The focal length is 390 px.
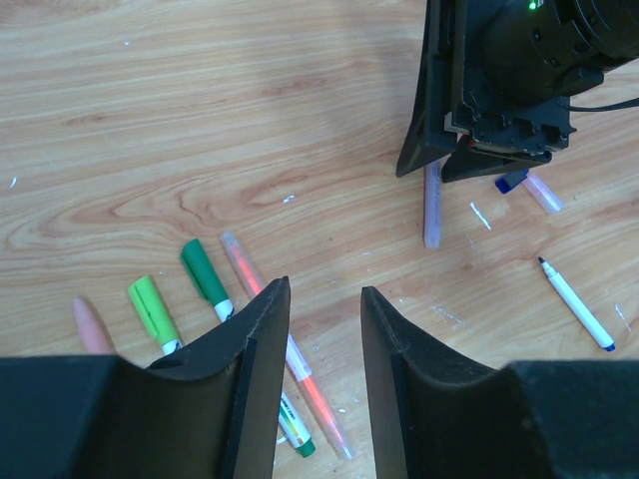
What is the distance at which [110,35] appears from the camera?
27.7 cm

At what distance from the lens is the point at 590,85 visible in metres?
0.186

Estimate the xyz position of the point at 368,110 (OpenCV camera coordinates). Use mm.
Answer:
(35, -109, 319)

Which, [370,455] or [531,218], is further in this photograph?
[531,218]

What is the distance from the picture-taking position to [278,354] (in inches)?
4.68

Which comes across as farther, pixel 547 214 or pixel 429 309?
pixel 547 214

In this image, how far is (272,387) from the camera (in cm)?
10.9

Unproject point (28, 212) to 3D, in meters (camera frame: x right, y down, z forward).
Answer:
(-0.174, -0.018, 0.226)

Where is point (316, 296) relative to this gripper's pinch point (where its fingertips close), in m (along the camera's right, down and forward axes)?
(-0.006, 0.017, 0.106)

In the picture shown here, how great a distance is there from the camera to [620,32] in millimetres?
151

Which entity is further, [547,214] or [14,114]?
[547,214]

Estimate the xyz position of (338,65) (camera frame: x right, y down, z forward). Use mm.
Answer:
(11, -149, 326)

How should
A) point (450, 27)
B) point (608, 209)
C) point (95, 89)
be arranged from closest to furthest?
1. point (450, 27)
2. point (95, 89)
3. point (608, 209)

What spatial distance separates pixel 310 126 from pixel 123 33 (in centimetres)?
15.1

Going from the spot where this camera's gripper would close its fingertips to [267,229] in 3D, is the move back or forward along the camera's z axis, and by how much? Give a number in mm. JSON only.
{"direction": "forward", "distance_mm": 112}

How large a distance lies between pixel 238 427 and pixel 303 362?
0.544 feet

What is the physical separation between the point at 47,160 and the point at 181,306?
12.4 cm

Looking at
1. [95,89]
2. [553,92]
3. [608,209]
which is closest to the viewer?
[553,92]

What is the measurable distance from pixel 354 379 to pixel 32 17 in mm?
327

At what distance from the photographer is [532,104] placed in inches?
8.28

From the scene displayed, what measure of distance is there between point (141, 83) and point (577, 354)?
0.380m

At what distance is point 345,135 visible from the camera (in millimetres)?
304

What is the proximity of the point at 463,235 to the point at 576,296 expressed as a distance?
0.334 feet

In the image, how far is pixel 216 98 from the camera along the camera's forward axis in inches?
11.18

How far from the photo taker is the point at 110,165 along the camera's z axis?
0.811ft

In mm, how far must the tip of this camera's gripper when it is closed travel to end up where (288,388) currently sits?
110

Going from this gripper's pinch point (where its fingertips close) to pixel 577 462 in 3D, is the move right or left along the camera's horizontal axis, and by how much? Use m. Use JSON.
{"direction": "right", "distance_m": 0.020}
